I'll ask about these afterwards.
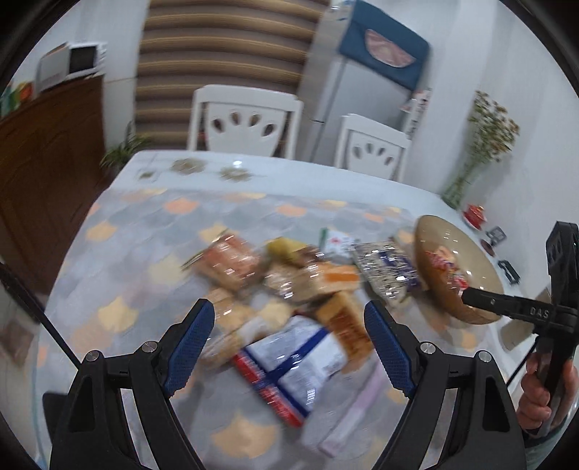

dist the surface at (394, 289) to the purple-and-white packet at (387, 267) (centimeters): 4
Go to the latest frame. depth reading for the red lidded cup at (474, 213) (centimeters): 64
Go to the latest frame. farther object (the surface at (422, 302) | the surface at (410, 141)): surface at (410, 141)
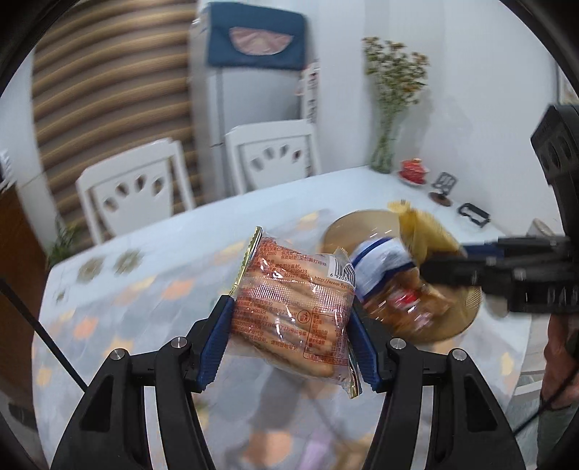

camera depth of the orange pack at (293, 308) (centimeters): 10
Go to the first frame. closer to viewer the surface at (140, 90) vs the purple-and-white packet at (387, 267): purple-and-white packet at (387, 267)
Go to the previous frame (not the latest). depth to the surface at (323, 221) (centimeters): 40
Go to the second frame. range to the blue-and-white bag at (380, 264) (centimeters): 24
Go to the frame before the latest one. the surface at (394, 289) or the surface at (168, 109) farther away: surface at (168, 109)
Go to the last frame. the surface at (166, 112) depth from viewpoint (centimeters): 119
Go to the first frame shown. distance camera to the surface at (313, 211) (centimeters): 41
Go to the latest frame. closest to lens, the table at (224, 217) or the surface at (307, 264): surface at (307, 264)
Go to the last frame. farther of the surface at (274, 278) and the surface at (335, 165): surface at (335, 165)
